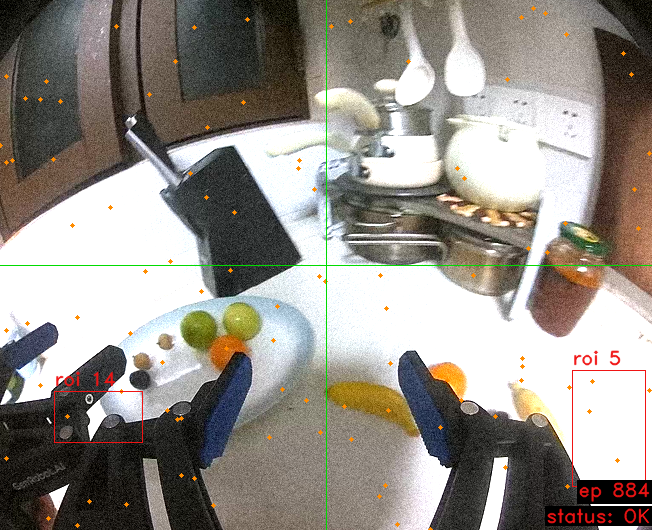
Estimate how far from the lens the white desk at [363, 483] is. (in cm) Approximately 16.5 cm.
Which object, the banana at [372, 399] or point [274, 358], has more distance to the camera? The more distant is point [274, 358].
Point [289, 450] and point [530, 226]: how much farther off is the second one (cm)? 7.0 cm, approximately.
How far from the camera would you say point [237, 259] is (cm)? Depth: 39.9 cm.
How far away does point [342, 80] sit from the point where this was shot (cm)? Approximately 47.2 cm.
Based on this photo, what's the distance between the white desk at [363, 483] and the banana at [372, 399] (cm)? They're about 8.1 cm apart.
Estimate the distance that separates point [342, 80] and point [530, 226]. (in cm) Looks like 46.5 cm.
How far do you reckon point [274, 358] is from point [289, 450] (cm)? 11.6 cm or so.
